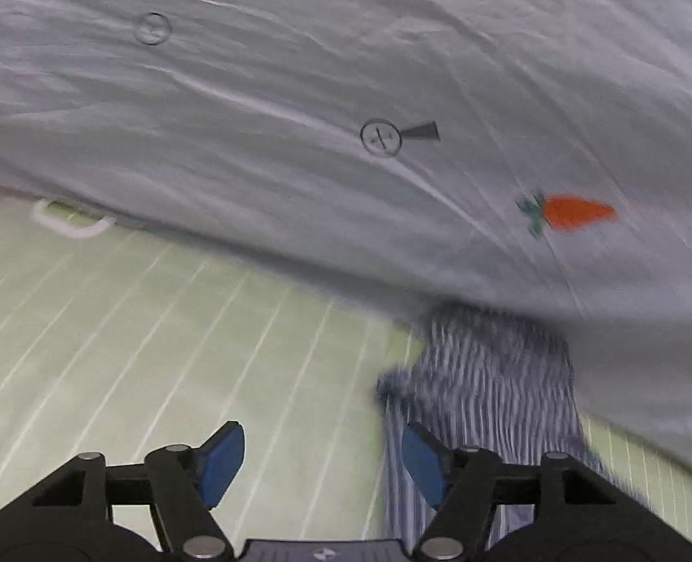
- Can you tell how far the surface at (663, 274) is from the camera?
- roughly 25.2 cm
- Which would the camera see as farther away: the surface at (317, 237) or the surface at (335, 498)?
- the surface at (317, 237)
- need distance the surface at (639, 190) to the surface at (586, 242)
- roughly 5.9 cm
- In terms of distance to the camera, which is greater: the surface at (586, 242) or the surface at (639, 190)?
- the surface at (586, 242)
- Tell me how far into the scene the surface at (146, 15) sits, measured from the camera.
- roughly 21.8 cm
